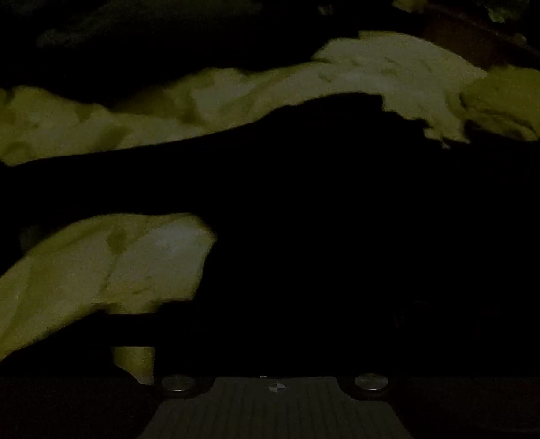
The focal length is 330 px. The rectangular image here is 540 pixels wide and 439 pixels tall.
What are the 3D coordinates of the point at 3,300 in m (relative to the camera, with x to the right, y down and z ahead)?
(-0.178, 0.057, 0.159)

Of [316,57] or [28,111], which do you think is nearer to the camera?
[28,111]

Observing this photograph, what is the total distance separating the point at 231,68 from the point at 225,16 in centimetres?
6.6

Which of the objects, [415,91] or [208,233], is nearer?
[208,233]

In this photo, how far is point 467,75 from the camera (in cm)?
46.8

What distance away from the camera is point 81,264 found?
0.578 feet

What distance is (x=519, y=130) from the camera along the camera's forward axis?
0.978 feet

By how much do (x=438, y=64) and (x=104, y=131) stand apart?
526 millimetres

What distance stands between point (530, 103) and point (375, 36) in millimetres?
292

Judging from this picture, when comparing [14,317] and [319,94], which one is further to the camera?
[319,94]

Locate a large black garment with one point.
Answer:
(350,216)

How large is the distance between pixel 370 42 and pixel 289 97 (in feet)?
0.842

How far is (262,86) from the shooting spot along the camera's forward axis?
13.02 inches

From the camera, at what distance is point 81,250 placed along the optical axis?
0.600 feet

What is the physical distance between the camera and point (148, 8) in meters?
0.280

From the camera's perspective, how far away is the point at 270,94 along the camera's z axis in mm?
318

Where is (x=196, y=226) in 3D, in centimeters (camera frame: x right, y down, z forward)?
(-4.8, 0.5, 20.9)

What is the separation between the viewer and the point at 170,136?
0.300 m
